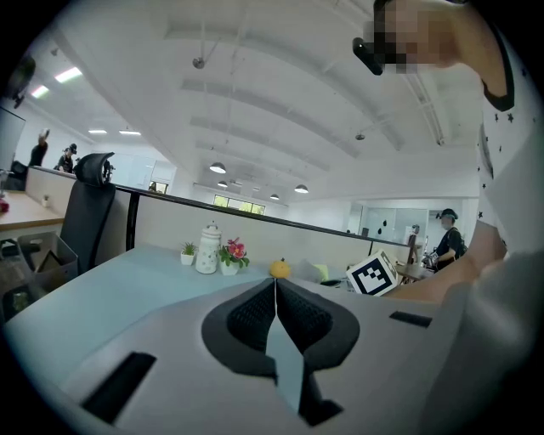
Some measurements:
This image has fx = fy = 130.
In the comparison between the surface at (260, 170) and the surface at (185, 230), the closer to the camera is the surface at (185, 230).
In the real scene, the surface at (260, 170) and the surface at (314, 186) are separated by 2.66 m, point to point.
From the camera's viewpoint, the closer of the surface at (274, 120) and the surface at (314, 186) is the surface at (274, 120).
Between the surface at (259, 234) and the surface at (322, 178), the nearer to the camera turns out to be the surface at (259, 234).
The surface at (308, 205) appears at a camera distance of 6.13 m.
